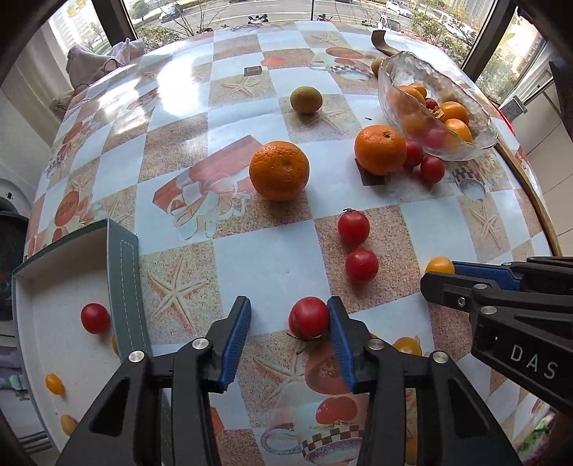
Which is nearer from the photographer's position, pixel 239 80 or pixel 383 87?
pixel 383 87

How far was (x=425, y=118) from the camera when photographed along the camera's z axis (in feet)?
0.39

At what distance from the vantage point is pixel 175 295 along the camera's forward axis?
129 millimetres

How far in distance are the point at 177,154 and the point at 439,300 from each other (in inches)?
8.68

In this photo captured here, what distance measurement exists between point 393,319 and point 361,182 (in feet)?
0.32

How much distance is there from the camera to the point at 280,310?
0.420 feet

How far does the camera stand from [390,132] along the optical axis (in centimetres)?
12.8

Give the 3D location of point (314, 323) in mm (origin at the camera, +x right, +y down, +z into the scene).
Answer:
(13, 40, 108)

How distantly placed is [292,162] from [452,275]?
0.370 feet

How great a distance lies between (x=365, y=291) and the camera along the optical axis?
131 mm

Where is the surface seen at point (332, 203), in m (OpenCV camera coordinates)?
(0.030, -0.029, 0.147)

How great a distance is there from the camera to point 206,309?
0.13m

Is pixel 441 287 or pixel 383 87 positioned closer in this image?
pixel 441 287

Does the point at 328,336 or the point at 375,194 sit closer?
the point at 328,336

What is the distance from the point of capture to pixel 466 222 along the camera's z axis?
0.14 meters

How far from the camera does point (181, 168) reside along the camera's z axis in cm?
15.5

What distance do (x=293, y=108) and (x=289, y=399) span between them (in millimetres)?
227
